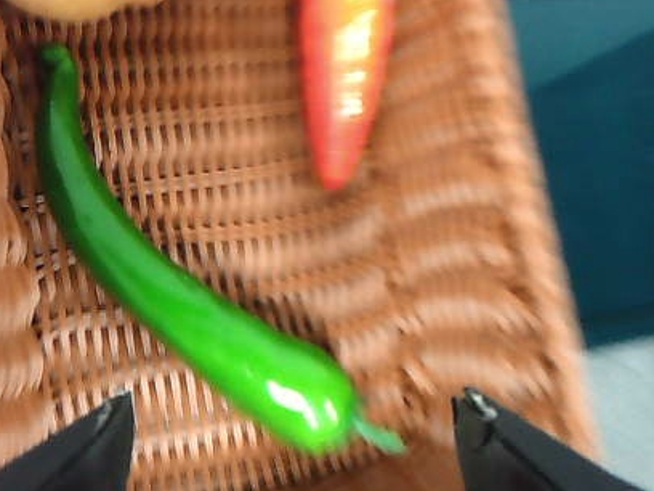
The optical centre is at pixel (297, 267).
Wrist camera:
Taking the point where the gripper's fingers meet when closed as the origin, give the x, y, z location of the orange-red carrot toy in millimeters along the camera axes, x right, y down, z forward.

16, -118, 116

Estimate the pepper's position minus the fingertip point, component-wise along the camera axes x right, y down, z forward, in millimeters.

-36, -14, 94

